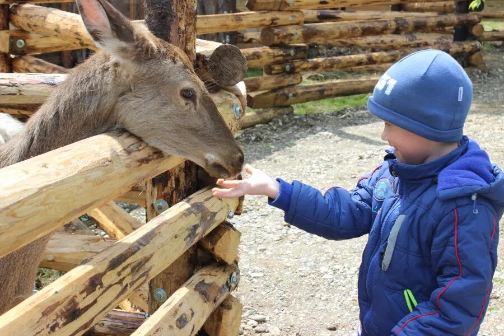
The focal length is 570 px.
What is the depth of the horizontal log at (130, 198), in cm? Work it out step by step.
Opposite edges: (115, 198), (145, 205)
Real span ≈ 29.5 cm
Apparent span = sqrt((145 - 115)^2 + (205 - 198)^2) = 31 px
Depth = focal length * real span / apparent span = 570 * 29.5 / 31 = 542.4 cm
